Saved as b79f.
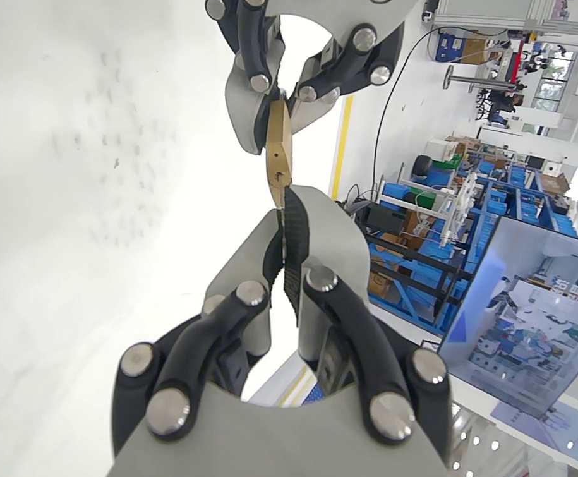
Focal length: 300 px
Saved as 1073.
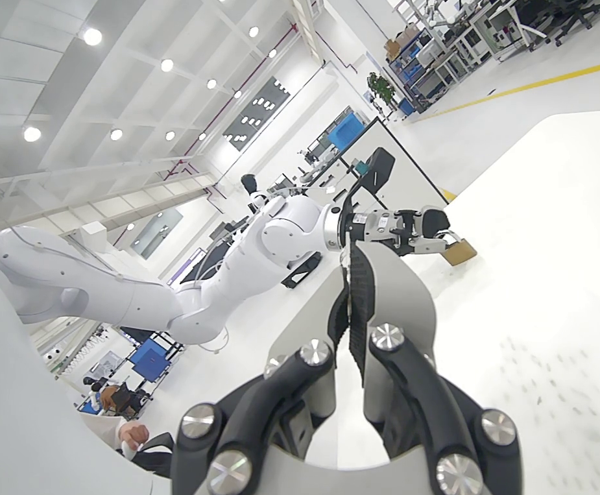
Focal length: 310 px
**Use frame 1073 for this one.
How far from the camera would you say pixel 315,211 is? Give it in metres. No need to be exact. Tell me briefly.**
Approximately 0.5 meters.

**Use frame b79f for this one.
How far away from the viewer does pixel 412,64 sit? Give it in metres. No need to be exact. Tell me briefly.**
2.7 meters.

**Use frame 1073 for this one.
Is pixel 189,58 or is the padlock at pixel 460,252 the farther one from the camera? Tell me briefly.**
Pixel 189,58 is farther.

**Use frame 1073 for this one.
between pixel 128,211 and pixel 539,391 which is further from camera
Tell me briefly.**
Probably pixel 128,211.

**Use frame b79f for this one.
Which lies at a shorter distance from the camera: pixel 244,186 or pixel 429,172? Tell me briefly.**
Pixel 244,186 is closer to the camera.

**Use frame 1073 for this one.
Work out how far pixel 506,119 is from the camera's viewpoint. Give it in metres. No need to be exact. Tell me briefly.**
The camera is 2.9 meters from pixel 506,119.

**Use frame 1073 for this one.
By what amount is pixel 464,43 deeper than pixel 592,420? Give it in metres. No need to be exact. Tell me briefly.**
5.1 meters.

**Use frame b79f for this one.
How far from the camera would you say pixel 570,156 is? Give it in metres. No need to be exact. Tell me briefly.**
Somewhere near 4.5 meters.

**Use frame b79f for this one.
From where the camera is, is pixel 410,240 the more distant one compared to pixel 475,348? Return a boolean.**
true

